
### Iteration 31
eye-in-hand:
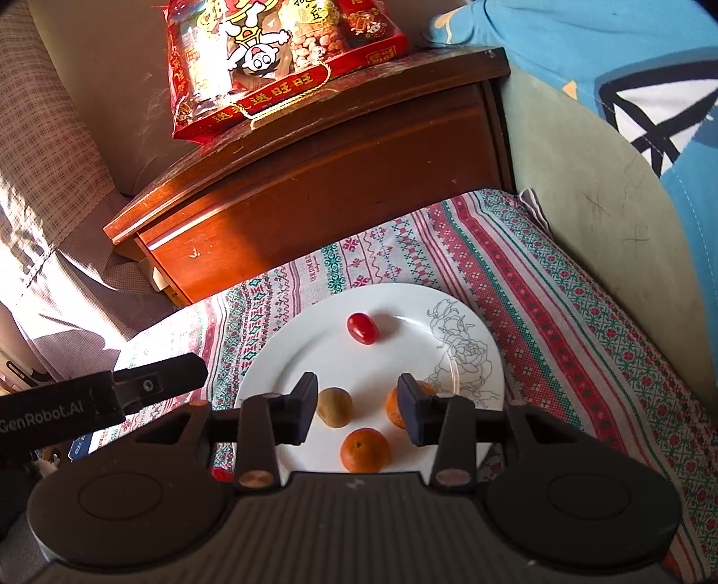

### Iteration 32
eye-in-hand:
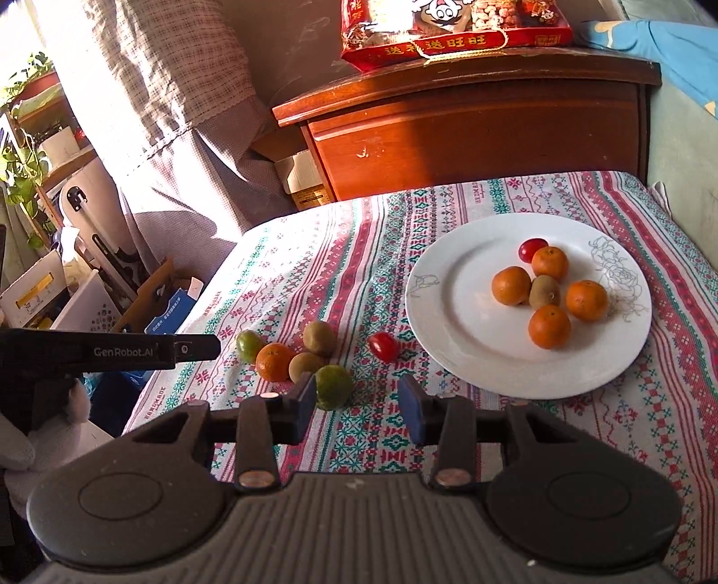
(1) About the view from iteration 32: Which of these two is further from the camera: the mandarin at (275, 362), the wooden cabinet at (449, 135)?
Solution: the wooden cabinet
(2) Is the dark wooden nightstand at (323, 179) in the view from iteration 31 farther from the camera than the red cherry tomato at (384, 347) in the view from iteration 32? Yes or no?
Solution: yes
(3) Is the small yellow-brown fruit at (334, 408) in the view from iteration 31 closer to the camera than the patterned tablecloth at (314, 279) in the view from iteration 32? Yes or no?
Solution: yes
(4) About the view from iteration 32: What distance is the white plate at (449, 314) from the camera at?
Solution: 249 millimetres
